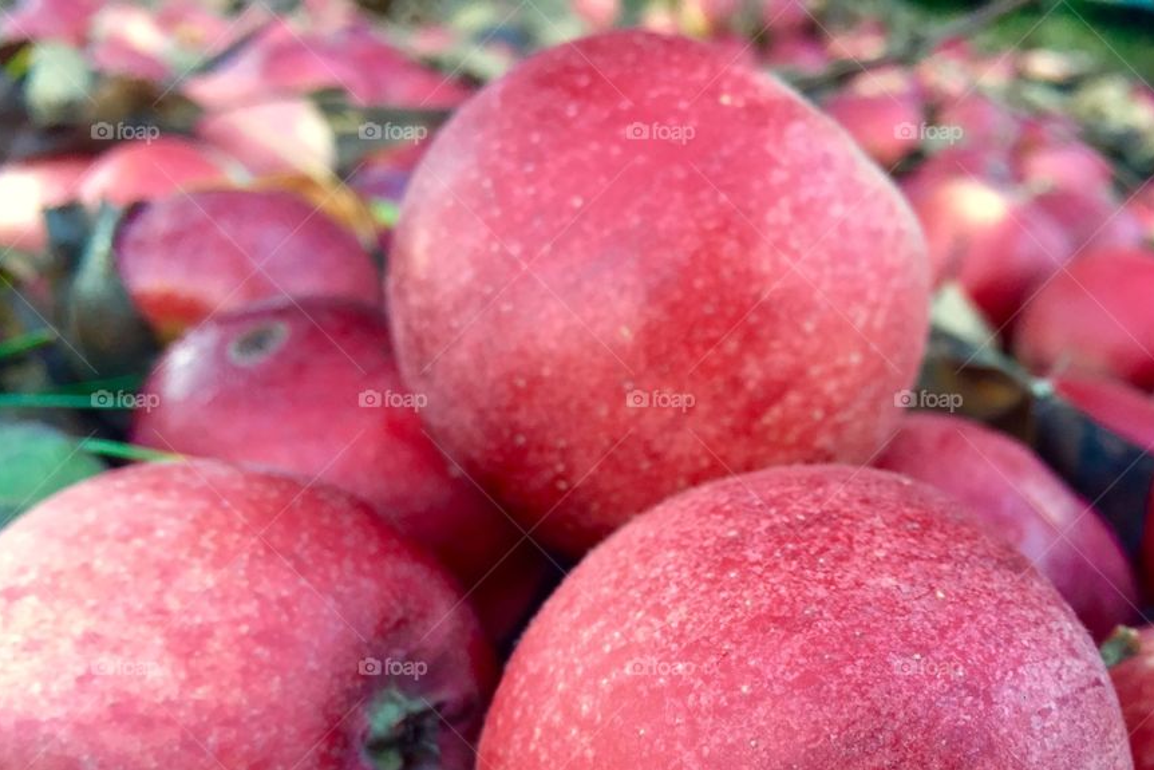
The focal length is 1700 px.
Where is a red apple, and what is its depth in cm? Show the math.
Pixel: (649, 281)
Endpoints: (392, 293), (923, 273)
Span in the image = sqrt((923 - 392)^2 + (293 - 273)^2) = 531 px
True span: about 6.8 cm
Distance from the camera = focal length * true span / span in the image = 1700 * 6.8 / 531 = 21.8 cm
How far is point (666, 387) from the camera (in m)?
0.215
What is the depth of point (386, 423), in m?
0.242
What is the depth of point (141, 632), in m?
0.190
